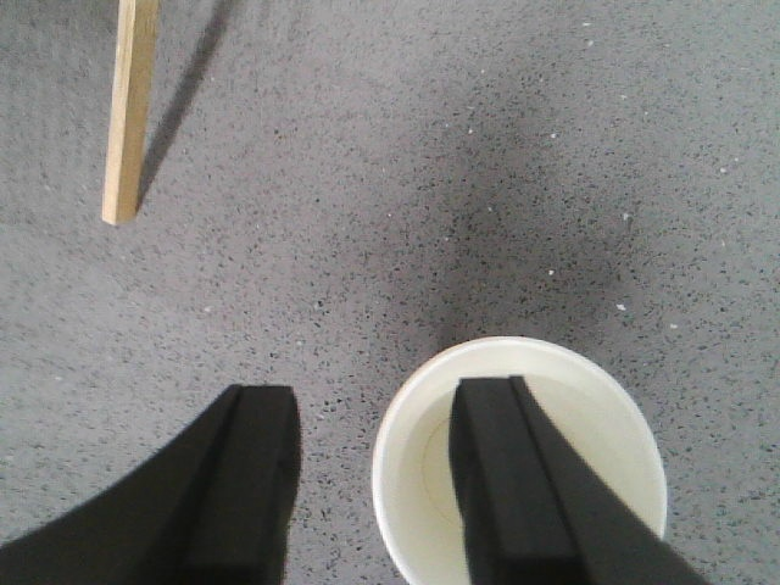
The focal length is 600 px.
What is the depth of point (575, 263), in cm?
33.7
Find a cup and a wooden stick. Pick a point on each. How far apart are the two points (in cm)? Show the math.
Cup: pixel (603, 427), depth ≈ 19.7 cm
Wooden stick: pixel (129, 110), depth ≈ 34.5 cm
Offset in the image plane ≈ 25.8 cm
Depth offset = 34.5 - 19.7 = 14.8 cm
Straight-line distance = √(offset in the image plane² + depth offset²) = √(25.8² + 14.8²) = 29.7 cm
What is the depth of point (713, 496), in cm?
29.4
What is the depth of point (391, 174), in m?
0.364
